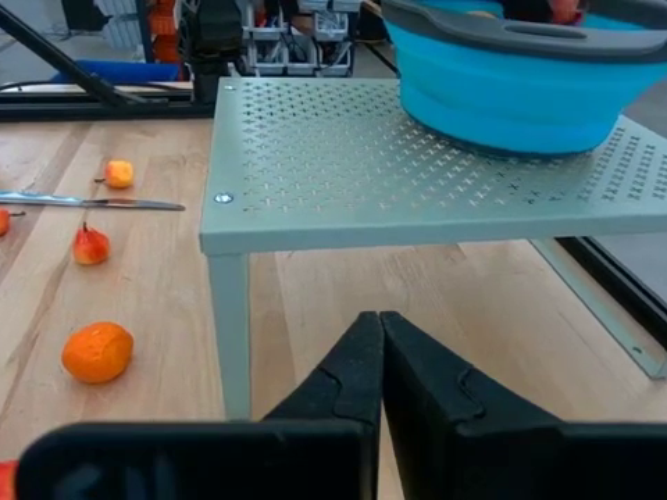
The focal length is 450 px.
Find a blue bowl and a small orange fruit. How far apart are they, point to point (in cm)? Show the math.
Blue bowl: at (507, 88), depth ≈ 22.3 cm
Small orange fruit: at (97, 353), depth ≈ 29.5 cm
Gap in the image plane ≈ 28.4 cm
Depth gap = 29.5 - 22.3 = 7.2 cm
Distance = √(gap in the image plane² + depth gap²) = √(28.4² + 7.2²) = 29.3 cm
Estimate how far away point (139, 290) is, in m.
0.38
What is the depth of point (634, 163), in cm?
28.2
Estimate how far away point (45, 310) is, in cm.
35.7
